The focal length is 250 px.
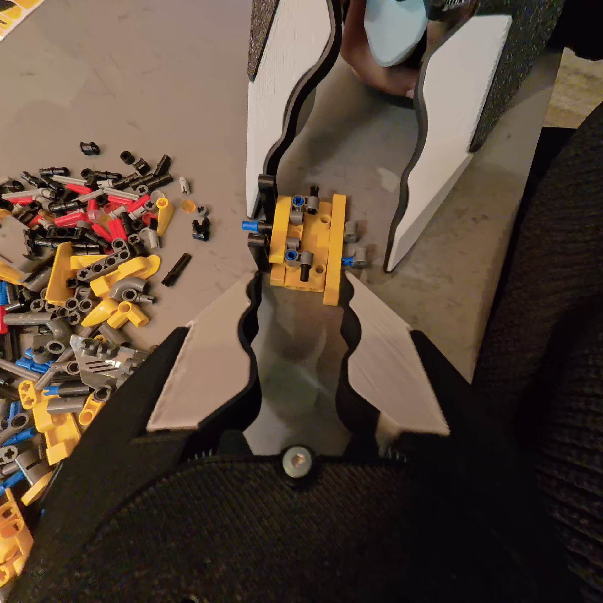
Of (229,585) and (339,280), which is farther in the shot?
(339,280)

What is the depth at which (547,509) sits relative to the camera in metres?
0.10

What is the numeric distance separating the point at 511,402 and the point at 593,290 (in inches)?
2.41

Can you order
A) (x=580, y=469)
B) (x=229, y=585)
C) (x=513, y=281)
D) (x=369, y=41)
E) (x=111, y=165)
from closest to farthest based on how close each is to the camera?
(x=229, y=585) < (x=580, y=469) < (x=369, y=41) < (x=513, y=281) < (x=111, y=165)

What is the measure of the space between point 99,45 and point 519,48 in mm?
274

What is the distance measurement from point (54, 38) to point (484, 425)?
35.6 centimetres

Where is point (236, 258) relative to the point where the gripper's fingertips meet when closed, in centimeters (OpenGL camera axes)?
(-4.0, 1.2, -0.4)

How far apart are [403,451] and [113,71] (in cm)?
29.2

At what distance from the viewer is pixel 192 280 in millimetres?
154

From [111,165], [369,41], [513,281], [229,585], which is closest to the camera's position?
[229,585]

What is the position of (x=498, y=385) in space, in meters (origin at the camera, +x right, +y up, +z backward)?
(0.102, -0.043, -0.131)

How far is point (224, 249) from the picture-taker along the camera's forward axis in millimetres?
158

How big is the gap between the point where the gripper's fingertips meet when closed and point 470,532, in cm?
12.5

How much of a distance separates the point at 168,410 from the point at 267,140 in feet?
0.41

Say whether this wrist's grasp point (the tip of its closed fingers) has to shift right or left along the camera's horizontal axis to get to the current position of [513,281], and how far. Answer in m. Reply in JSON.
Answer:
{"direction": "right", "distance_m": 0.120}

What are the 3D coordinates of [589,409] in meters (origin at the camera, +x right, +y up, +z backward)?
(0.105, -0.040, -0.092)

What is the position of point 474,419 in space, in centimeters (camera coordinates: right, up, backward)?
(4.4, -3.0, -6.4)

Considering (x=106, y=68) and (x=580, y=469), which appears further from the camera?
(x=106, y=68)

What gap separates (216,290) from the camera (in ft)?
0.50

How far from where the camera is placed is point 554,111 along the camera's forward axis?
1090 millimetres

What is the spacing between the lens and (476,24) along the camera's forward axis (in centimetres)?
9.0

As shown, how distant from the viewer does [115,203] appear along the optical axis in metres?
0.16

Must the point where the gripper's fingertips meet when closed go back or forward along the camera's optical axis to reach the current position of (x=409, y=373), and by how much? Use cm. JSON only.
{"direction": "back", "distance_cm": 7.6}

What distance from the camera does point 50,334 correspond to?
14.0 cm

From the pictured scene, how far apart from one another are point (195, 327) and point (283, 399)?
0.230ft

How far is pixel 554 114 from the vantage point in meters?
1.09
